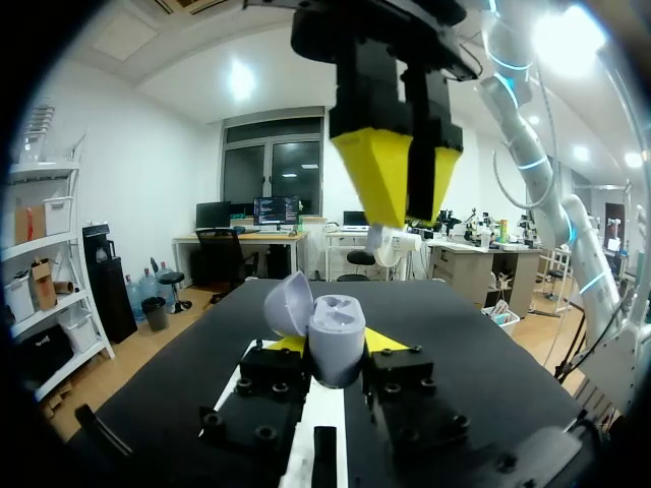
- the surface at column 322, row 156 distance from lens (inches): 109.6
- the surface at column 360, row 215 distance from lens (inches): 103.7
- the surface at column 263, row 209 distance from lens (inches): 99.8
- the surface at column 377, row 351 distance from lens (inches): 3.3
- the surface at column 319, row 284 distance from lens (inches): 26.7
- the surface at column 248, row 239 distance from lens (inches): 83.0
